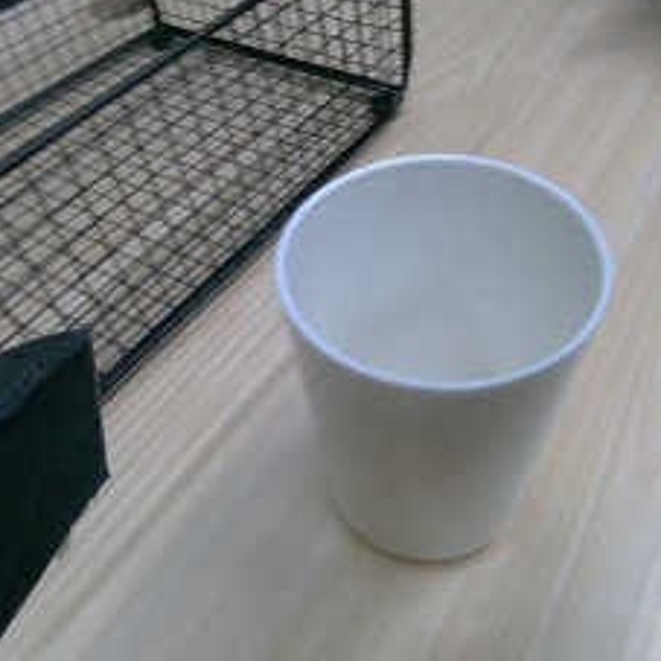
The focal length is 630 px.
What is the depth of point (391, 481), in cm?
15.3
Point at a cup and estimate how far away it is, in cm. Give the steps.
Location: (446, 260)
Endpoints: (336, 509), (494, 161)
Apparent size = sqrt((494 - 336)^2 + (509 - 161)^2) = 382 px
Physical size: about 10.9 cm
Distance from the camera = focal length * physical size / apparent size = 630 * 10.9 / 382 = 18.0 cm
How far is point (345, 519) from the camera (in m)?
0.198
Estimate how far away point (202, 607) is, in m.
0.190
